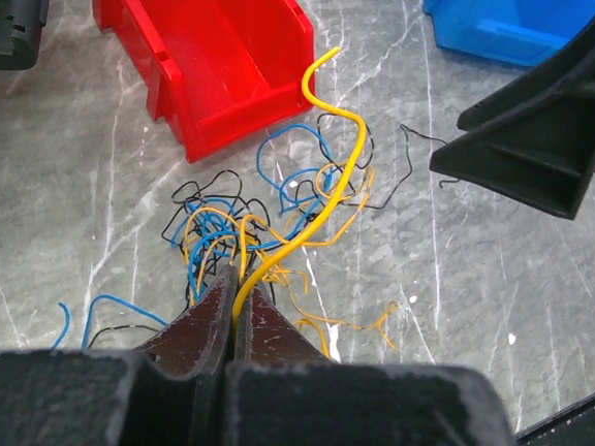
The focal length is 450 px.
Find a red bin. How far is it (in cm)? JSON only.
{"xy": [215, 31], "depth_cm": 39.6}
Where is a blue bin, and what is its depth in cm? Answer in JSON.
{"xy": [537, 16], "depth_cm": 50.4}
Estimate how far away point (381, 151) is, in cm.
41.7
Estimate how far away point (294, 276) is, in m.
0.357
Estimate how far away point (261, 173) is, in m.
0.373
